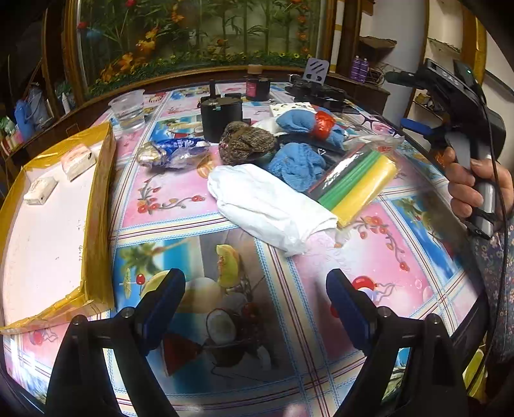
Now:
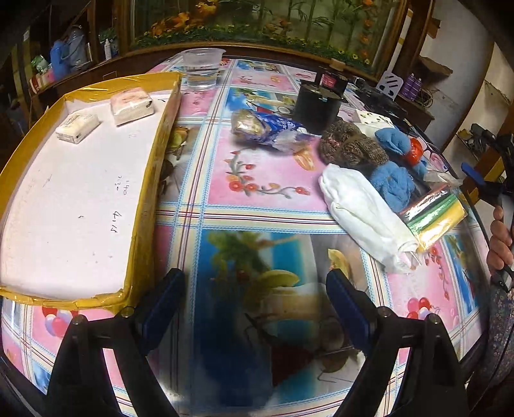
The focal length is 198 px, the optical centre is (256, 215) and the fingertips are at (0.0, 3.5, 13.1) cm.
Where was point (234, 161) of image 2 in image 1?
[145, 188]
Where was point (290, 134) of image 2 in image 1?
[184, 151]
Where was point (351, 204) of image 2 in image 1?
[235, 197]
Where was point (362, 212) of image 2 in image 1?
[248, 202]
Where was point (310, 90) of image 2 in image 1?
[206, 104]
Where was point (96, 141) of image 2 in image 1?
[56, 198]
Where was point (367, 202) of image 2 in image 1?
[255, 191]
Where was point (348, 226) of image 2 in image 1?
[235, 219]
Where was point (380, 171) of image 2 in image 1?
[277, 156]
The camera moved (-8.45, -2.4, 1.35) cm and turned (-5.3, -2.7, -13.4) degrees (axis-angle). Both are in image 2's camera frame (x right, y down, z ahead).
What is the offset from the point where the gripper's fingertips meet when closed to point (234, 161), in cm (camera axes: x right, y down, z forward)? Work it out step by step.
Same point in image 1: (145, 188)
Lens distortion: too large to triangulate
Estimated depth ≈ 18.9 cm
Right of the camera ≈ -2.1 cm
Down from the camera ≈ -5.4 cm
From the fingertips = (right, down, depth) - fingertips = (-2.1, -5.4, 18.9) - (0.0, 3.5, 13.1) = (-2.1, -8.9, 5.8) cm
Between the fingers? no
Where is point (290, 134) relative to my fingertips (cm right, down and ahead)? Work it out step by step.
Same point in image 1: (184, 151)
Lens distortion: too large to triangulate
Estimated depth ≈ 18.5 cm
Right of the camera ≈ 3.5 cm
Down from the camera ≈ -8.1 cm
From the fingertips = (right, down, depth) - fingertips = (3.5, -8.1, 18.5) - (0.0, 3.5, 13.1) = (3.5, -11.6, 5.4) cm
Between the fingers? no
